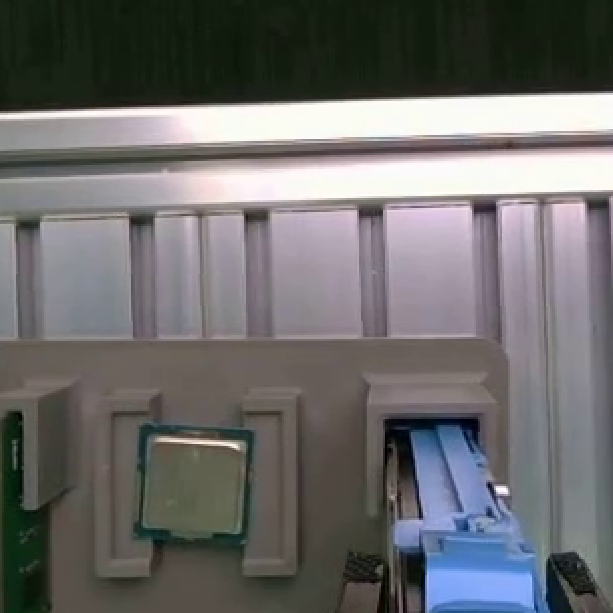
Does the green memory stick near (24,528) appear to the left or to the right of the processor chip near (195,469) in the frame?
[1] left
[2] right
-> 1
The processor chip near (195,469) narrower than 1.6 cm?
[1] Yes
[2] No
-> 2
